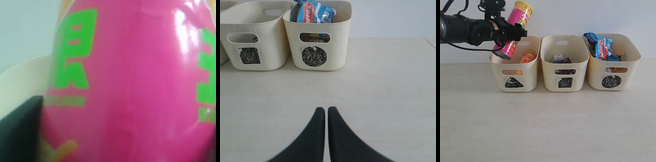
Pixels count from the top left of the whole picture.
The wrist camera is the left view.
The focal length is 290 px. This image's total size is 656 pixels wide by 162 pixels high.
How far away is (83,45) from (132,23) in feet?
0.052

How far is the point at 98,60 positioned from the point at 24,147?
37 mm

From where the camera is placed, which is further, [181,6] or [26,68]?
[26,68]

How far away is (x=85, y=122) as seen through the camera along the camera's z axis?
0.268ft

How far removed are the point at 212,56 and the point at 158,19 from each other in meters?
0.023

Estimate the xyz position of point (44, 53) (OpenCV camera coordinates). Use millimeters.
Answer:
(-54, -24, 259)

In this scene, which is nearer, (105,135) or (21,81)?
(105,135)

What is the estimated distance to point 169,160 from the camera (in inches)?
2.74

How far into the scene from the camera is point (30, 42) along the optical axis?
0.244 metres

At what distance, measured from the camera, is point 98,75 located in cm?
8.2

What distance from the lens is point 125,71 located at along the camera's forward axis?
80mm

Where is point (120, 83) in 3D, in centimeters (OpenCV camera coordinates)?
(0.3, 0.1, 8.0)

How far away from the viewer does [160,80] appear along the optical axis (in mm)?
80

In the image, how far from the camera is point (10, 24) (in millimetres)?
227

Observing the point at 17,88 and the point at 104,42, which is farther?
the point at 17,88

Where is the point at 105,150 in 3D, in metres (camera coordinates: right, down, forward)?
(-0.001, 0.017, 0.077)

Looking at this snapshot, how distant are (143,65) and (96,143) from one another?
2.4 centimetres

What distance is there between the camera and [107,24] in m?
0.084

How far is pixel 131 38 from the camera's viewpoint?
8.1 cm
